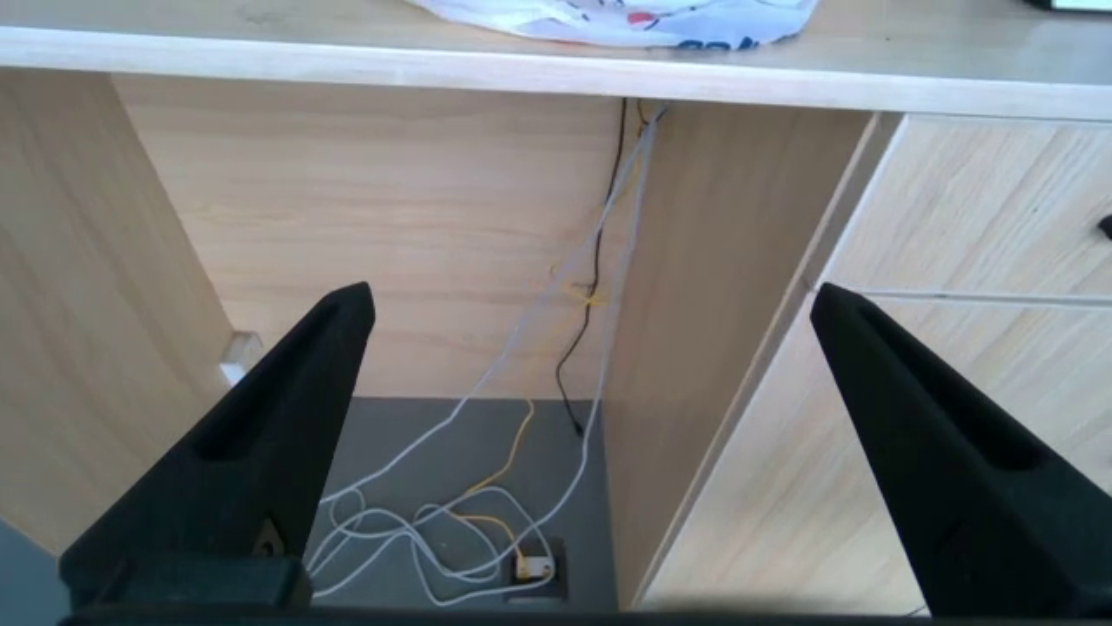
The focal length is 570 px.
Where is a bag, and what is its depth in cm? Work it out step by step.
Location: (596, 28)
Opposite edges: (475, 25), (803, 25)
Size in the image = 803 - 475 = 328 px
Actual size: about 15.7 cm
Depth = focal length * actual size / size in the image = 570 * 15.7 / 328 = 27.3 cm
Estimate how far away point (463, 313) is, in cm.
96.6
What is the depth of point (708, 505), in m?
0.563
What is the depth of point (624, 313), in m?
0.895
